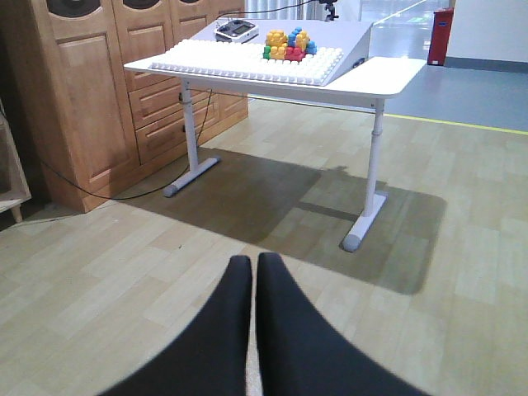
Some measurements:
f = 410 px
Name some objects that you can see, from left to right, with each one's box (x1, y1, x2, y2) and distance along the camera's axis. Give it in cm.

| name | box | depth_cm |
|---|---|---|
| wooden cabinet | [0, 0, 248, 211] | 189.2 |
| white studded board | [150, 40, 343, 86] | 155.8 |
| gray electronic device | [214, 19, 259, 43] | 177.1 |

